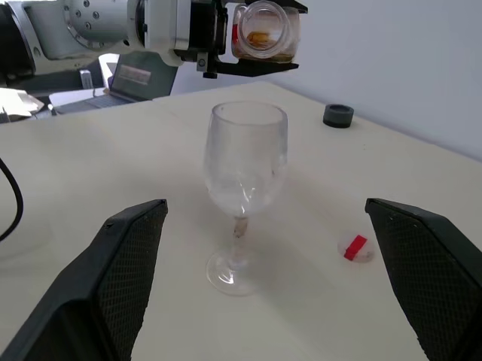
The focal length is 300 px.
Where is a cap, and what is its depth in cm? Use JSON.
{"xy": [355, 247], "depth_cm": 32.8}
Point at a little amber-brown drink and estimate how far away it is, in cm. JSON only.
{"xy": [259, 36], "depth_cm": 24.0}
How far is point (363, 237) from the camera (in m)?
0.336
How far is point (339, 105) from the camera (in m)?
0.665
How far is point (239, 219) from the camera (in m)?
0.273
